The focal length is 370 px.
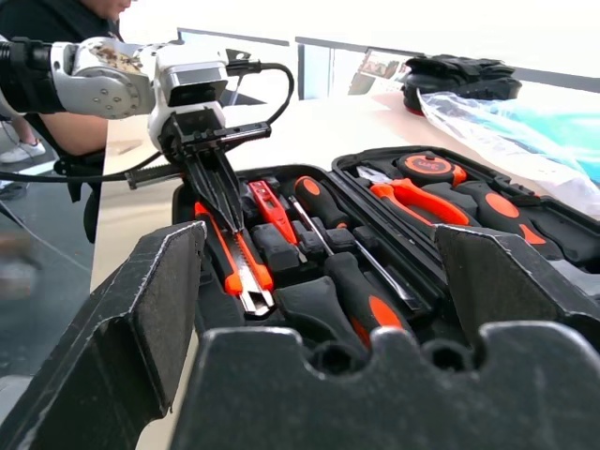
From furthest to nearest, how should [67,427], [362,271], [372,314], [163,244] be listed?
1. [362,271]
2. [372,314]
3. [163,244]
4. [67,427]

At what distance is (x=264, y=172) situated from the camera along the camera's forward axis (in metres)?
0.352

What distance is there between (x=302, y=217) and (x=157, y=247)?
0.723 ft

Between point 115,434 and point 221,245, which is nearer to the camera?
point 115,434

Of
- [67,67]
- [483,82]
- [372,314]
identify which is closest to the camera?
[372,314]

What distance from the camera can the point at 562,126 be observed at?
18.63 inches

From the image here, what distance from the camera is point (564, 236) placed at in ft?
0.880

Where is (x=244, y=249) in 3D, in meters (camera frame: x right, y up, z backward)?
(-0.035, -0.019, -0.249)

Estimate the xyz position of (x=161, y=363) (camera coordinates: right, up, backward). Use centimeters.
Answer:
(-2.5, -2.6, -6.7)

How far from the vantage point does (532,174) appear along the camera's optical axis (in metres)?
0.343

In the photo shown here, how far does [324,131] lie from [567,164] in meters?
0.303

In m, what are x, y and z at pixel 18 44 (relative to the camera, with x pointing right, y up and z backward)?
(-0.221, 0.140, -0.292)

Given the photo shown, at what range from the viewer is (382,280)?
0.237 meters

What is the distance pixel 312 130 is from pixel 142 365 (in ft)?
1.716

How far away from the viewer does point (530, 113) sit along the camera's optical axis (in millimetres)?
509

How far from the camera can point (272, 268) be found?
0.781 ft

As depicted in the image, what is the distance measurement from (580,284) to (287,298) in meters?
0.177

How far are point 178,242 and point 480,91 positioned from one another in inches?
27.07

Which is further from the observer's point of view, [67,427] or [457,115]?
[457,115]

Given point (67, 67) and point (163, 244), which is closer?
point (163, 244)

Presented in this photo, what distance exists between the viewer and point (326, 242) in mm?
262

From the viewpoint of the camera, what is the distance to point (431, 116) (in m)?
0.537

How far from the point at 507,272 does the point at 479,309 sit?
14mm
